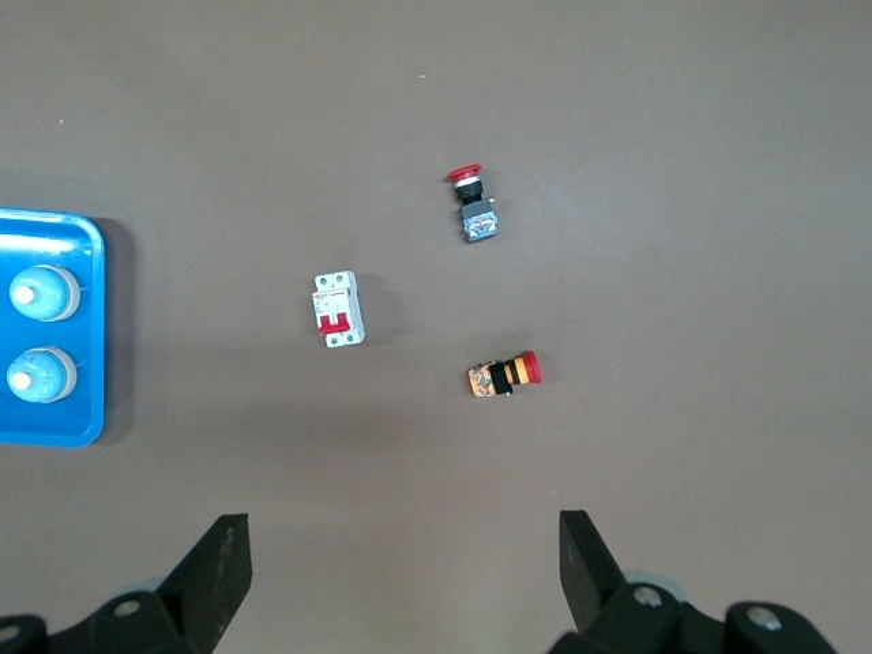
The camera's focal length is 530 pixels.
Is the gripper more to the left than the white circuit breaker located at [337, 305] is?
No
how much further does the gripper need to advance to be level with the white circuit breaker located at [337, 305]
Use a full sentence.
Ignoring sideways offset, the white circuit breaker located at [337, 305] is ahead of the fingertips along the gripper's axis by 38.1 centimeters.
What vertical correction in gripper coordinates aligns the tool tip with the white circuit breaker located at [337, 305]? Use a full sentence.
The TCP, moving up or down in the gripper's own frame to center on the white circuit breaker located at [337, 305], needs to go 4.0 centimeters up.
